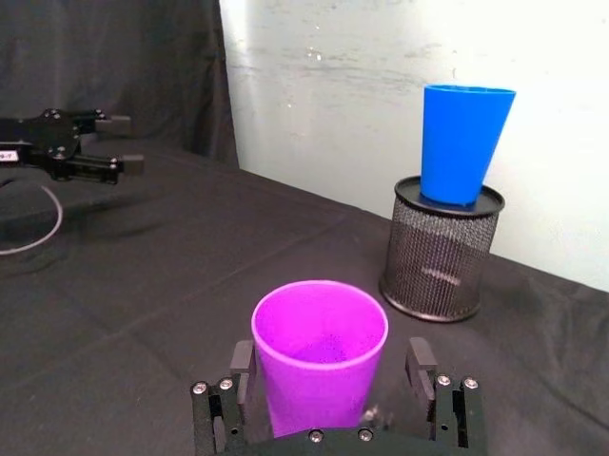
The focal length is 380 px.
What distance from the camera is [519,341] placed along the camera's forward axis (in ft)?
0.938

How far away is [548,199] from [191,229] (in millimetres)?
576

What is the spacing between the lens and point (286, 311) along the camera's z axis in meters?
0.203

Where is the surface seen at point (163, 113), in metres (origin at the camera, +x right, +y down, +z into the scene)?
(-0.327, -0.268, 0.867)

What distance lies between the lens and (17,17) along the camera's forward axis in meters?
0.661

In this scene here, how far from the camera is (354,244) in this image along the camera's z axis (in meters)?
0.422

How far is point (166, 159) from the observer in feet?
2.339

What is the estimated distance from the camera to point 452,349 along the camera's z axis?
27.6 centimetres

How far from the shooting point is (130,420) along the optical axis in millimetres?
212

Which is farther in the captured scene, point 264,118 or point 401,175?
point 264,118

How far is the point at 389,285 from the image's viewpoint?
32.7 centimetres

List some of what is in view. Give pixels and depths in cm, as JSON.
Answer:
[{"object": "purple cup", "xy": [320, 353], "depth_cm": 21.7}]

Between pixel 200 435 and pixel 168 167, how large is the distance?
60.7 centimetres

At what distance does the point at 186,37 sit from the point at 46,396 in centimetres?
83.6

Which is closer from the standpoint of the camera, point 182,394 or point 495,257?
point 182,394

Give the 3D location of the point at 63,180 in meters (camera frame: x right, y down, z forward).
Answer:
(-0.219, -0.044, 0.338)

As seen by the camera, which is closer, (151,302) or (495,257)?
(151,302)

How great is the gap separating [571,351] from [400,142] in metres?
0.558
